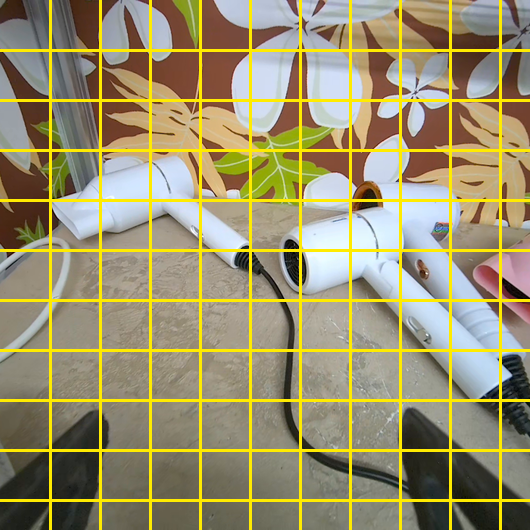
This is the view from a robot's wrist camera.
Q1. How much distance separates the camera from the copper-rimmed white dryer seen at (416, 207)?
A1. ~35 centimeters

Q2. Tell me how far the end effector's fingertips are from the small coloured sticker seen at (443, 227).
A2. ~36 centimeters

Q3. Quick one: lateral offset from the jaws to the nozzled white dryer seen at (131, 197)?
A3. 15 centimeters to the left

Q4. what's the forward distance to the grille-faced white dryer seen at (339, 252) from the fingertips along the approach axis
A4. ~19 centimeters

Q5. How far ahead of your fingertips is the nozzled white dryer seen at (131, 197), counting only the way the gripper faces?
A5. ~29 centimeters

